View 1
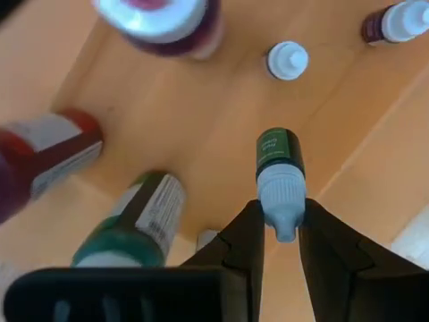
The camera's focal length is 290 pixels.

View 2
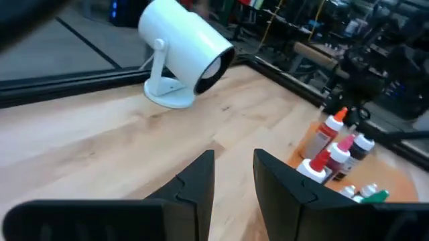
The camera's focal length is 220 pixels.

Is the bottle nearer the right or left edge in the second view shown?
right
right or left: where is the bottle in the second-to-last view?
left
